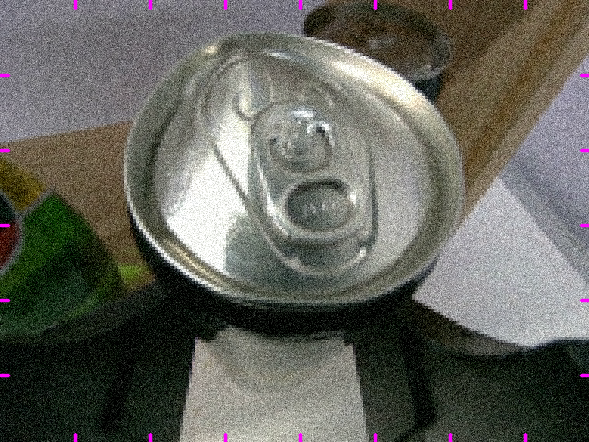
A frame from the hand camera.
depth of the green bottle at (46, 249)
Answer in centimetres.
14 cm

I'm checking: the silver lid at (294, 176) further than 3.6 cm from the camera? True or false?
true

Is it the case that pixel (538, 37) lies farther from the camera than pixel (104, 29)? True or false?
false

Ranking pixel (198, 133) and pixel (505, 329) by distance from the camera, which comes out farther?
pixel (505, 329)

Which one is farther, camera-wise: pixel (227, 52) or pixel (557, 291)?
pixel (557, 291)

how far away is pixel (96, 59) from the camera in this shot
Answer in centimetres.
39 cm

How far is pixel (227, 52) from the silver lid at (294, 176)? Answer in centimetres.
4 cm

